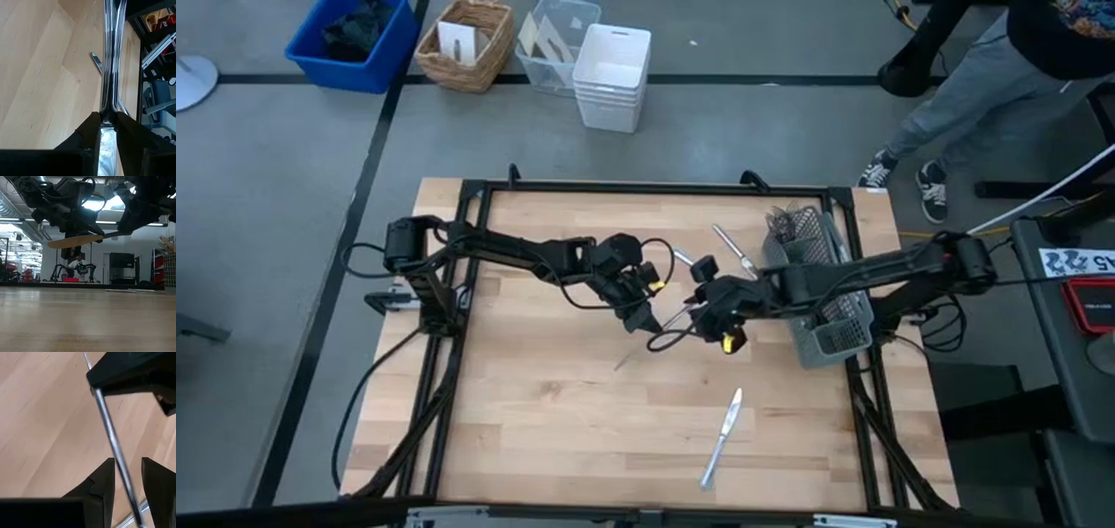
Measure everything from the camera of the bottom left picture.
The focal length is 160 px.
Operator: I'd like to know which is nearer the camera: the thin shaft near (112, 442) or the surface at (8, 475).
Robot: thin shaft near (112, 442)
Operator: Camera-to-surface at (13, 452) range (m)? Round it. Leave out the unit.
Robot: 0.22
Operator: What's the depth of the surface at (28, 423) in this frame (m)? Round it. Leave out the unit.
Robot: 0.23
